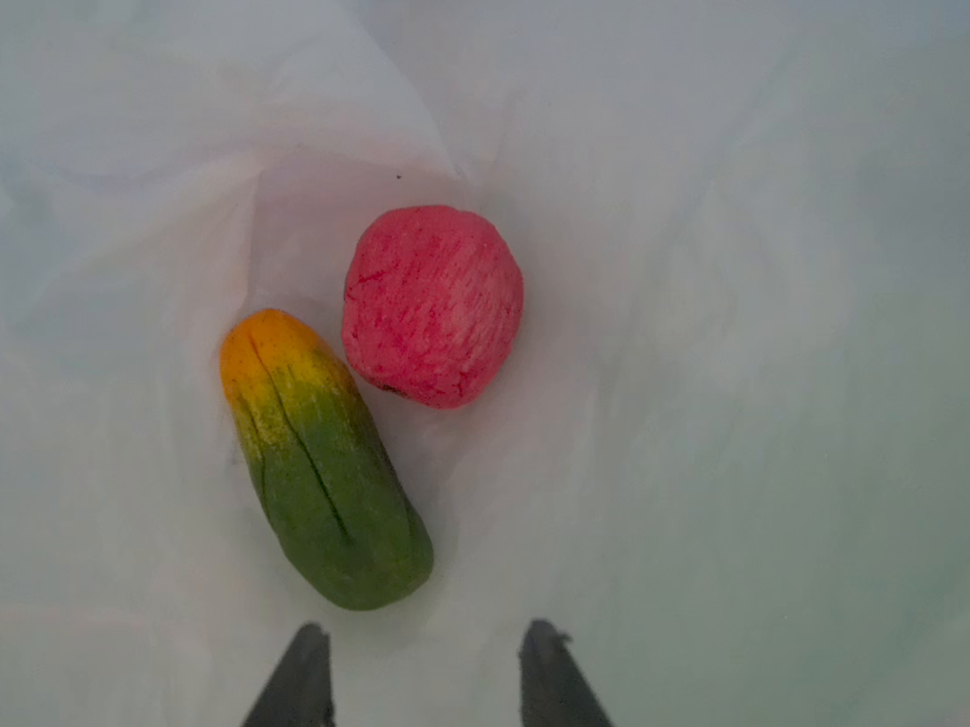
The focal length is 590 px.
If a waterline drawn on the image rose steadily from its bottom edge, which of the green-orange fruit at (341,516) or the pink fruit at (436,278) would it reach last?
the pink fruit

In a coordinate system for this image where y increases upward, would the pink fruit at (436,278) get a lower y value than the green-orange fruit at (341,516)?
no

